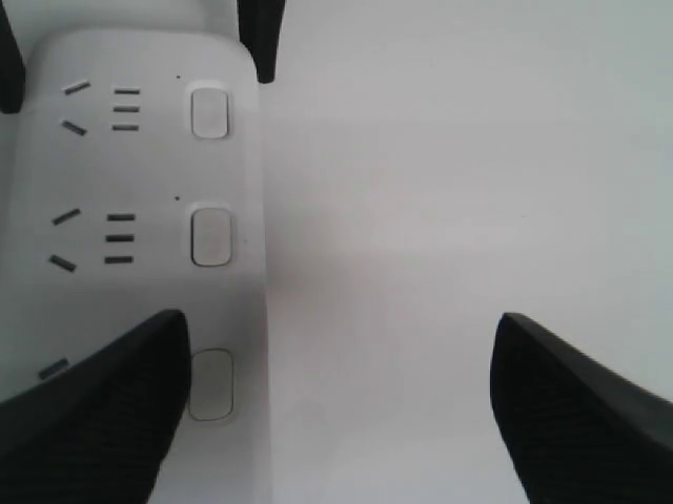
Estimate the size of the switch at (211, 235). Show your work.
True span ~ 1.8 cm
Edge pixels: (211, 208), (211, 266)
Span in the image = 266 - 208 = 58 px
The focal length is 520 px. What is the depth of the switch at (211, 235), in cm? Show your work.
Depth = focal length * true span / span in the image = 520 * 1.8 / 58 = 16.1 cm
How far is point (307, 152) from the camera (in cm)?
19.6
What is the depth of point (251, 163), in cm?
16.5
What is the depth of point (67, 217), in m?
0.15
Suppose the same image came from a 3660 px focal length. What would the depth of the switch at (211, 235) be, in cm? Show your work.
Depth = focal length * true span / span in the image = 3660 * 1.8 / 58 = 113.6 cm
